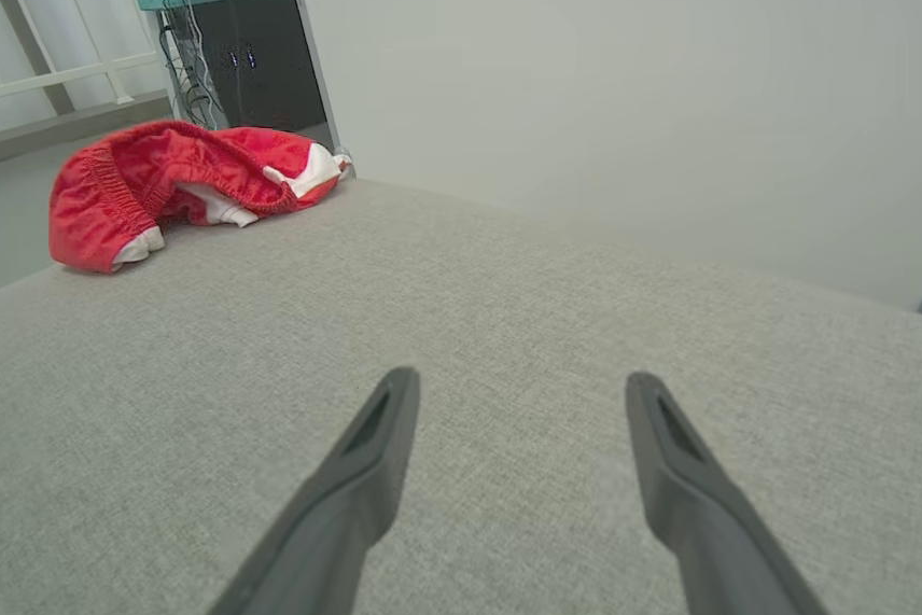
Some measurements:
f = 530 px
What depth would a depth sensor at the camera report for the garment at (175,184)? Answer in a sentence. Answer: The camera is 38.2 cm from the garment at (175,184).
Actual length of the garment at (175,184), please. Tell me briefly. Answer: Probably 21.1 cm.
